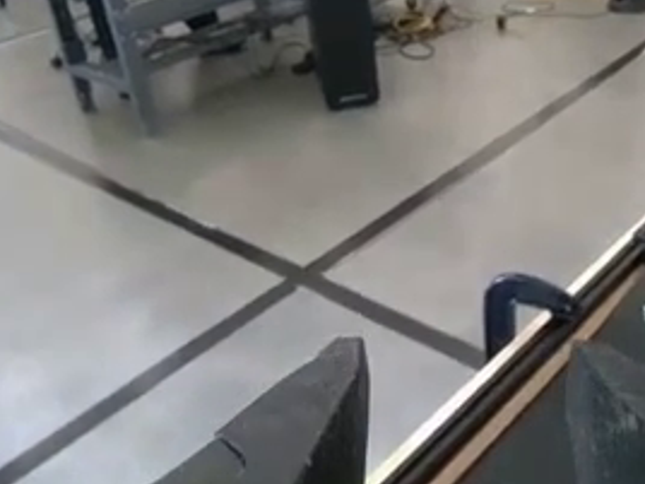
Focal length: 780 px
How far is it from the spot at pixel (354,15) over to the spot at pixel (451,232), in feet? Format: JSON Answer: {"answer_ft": 4.3}
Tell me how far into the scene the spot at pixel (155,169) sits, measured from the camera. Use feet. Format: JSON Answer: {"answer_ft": 11.0}
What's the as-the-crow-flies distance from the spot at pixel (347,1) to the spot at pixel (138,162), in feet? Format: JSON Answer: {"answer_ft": 3.8}
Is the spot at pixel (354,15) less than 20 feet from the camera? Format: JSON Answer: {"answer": true}
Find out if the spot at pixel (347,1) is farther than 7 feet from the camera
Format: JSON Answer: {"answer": true}
